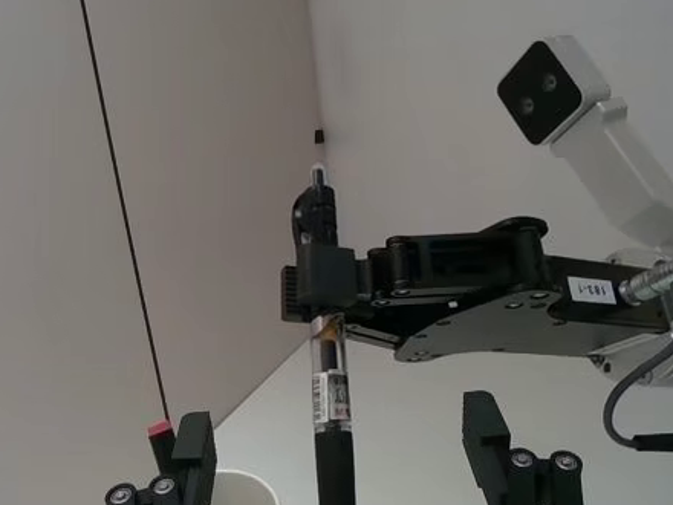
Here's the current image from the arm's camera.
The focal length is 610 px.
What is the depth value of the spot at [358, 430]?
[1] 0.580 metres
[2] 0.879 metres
1
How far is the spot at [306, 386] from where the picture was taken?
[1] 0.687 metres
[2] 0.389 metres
1
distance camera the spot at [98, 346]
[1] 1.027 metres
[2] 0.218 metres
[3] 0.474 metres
3
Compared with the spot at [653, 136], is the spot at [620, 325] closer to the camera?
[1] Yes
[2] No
1
